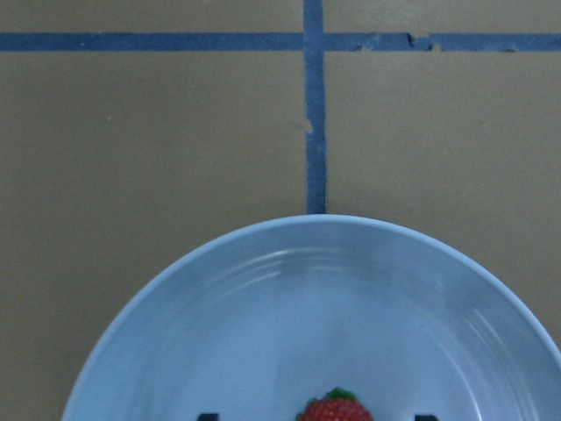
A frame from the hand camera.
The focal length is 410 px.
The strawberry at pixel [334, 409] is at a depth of 16.5 cm.
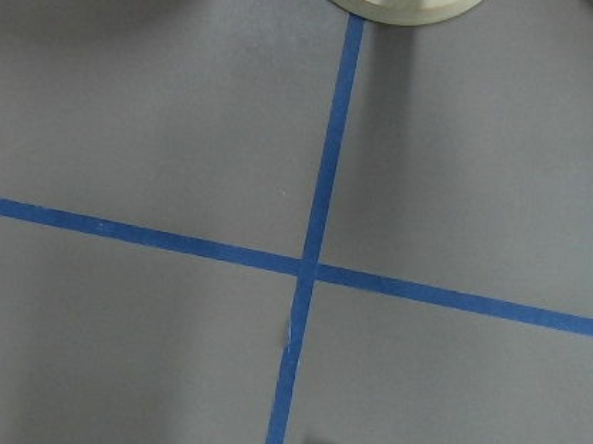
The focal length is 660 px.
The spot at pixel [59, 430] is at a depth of 36.2 cm.
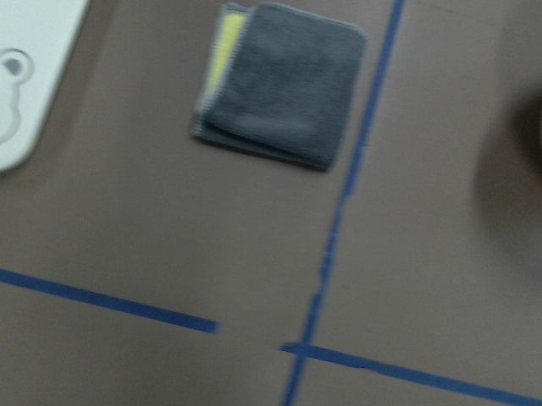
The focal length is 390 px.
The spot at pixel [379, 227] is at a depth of 33.1 cm.
